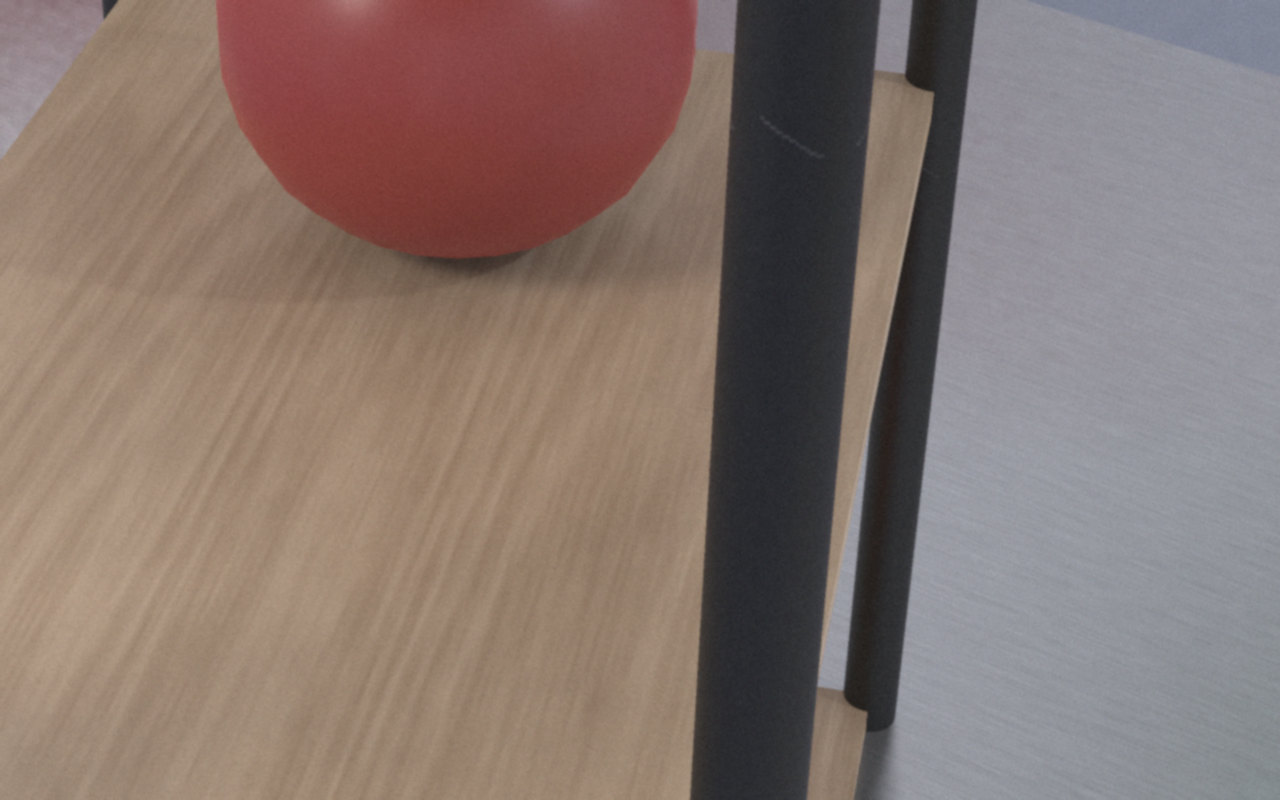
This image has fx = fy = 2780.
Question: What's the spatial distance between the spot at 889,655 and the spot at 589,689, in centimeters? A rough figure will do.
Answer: ~24 cm.

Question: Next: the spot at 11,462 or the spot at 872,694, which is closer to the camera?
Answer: The spot at 11,462.

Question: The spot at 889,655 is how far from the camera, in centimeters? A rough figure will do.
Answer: ~63 cm.

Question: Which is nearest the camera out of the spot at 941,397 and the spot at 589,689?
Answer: The spot at 589,689.

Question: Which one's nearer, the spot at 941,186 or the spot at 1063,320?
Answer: The spot at 941,186.

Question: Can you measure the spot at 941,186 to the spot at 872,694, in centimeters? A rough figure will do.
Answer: ~13 cm.

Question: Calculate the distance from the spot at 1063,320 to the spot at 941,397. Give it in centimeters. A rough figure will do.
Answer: ~5 cm.

